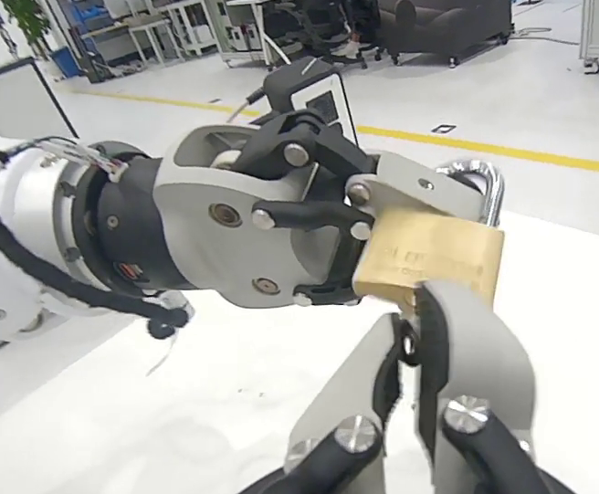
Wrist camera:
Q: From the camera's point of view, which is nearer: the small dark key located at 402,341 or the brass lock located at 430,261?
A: the small dark key
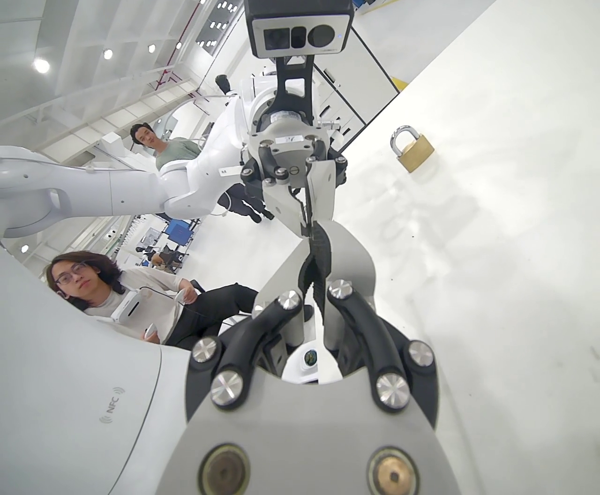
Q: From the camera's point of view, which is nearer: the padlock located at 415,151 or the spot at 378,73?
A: the padlock located at 415,151
